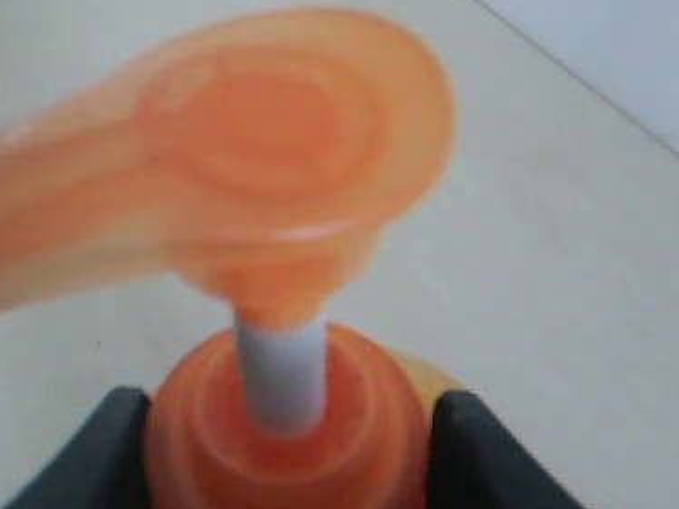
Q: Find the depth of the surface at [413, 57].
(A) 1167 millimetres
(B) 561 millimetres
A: B
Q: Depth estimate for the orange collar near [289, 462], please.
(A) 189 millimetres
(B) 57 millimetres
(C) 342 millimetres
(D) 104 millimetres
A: D
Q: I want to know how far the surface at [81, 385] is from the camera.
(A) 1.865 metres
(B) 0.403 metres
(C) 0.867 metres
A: B
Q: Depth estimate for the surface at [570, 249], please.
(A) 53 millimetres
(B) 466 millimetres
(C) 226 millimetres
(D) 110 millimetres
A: B
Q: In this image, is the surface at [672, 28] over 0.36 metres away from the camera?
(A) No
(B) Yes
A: B
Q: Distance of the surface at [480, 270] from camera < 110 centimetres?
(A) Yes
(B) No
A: A
